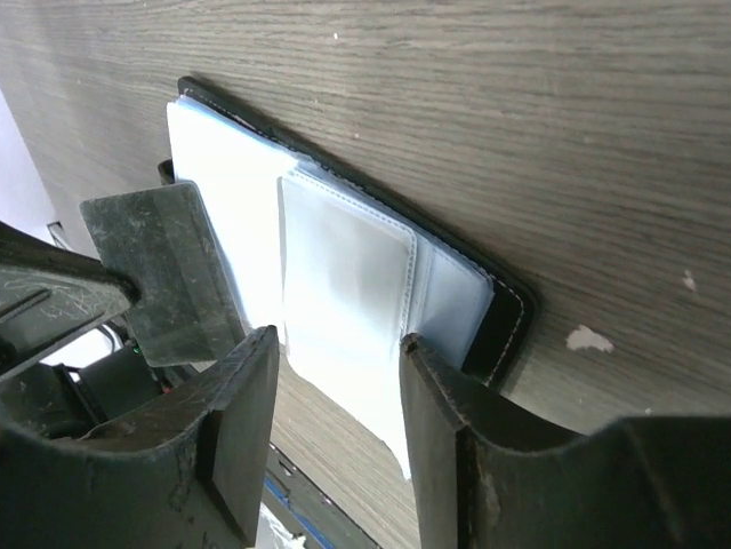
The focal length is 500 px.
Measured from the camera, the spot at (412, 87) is 0.12 meters away.
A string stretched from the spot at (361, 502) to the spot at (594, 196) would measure 0.21 meters.
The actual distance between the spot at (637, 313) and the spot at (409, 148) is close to 0.06 meters.
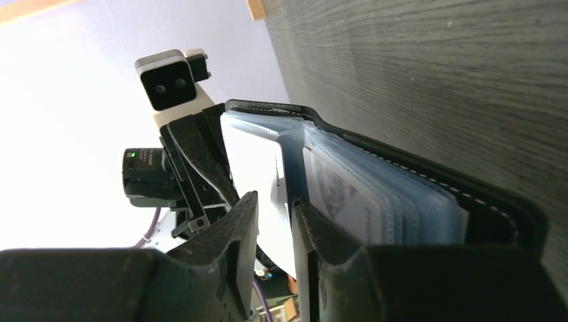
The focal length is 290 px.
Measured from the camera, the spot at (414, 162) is 0.08 meters away.
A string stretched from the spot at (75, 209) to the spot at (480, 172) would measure 0.86 meters.
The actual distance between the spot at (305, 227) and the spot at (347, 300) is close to 0.05 meters.
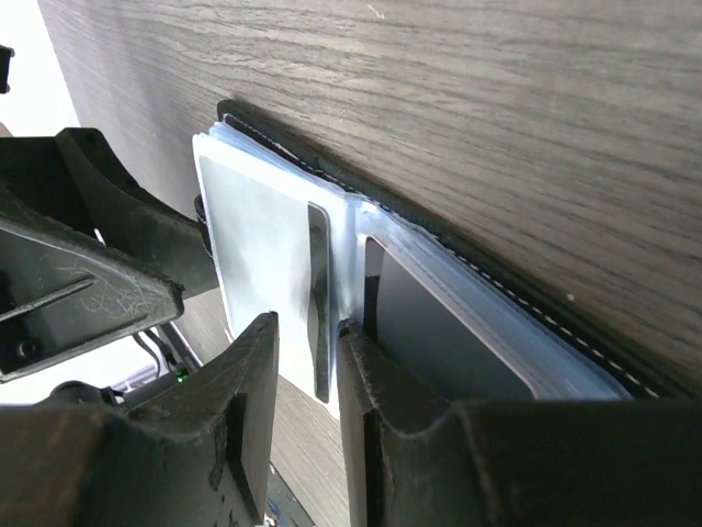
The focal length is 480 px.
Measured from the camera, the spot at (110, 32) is 0.25 meters away.
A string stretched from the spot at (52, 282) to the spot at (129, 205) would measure 0.06 meters.
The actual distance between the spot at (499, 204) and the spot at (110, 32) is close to 0.26 meters.
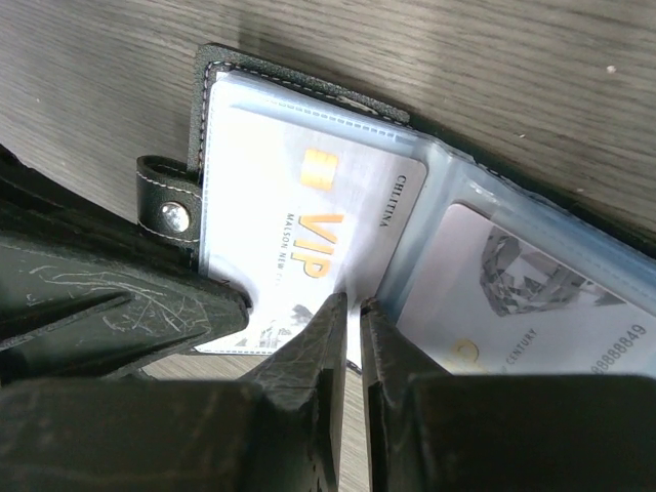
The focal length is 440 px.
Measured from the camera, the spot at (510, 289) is 0.11 meters away.
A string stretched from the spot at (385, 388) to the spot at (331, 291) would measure 0.08 meters.
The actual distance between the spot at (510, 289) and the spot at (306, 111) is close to 0.07 meters.
